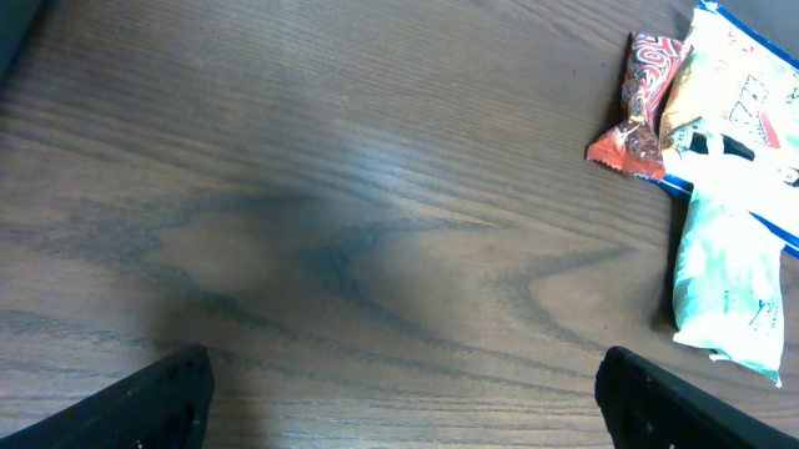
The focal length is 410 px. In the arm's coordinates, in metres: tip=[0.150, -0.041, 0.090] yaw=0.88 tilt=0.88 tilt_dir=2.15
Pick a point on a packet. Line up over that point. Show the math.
Packet: at (626, 149)
Where the gripper would land: (320, 375)
Gap right in the picture ≈ 0.198 m
Gap up in the picture ≈ 0.153 m
Picture right, in the arm's axes = (cos(yaw), sin(yaw)) = (cos(0.88), sin(0.88)) = (0.637, 0.771)
Picture up, in the arm's axes = (-sin(yaw), cos(yaw)) = (-0.771, 0.637)
Move = gap right × picture right + gap up × picture up = 0.198 × (0.637, 0.771) + 0.153 × (-0.771, 0.637) = (0.008, 0.250) m
New position = tip + move = (0.150, -0.041) + (0.008, 0.250) = (0.158, 0.209) m
Distance to move = √(0.008² + 0.250²) = 0.250 m
Lined up before moving (within 0.02 m)? 0.250 ≥ 0.02, so no
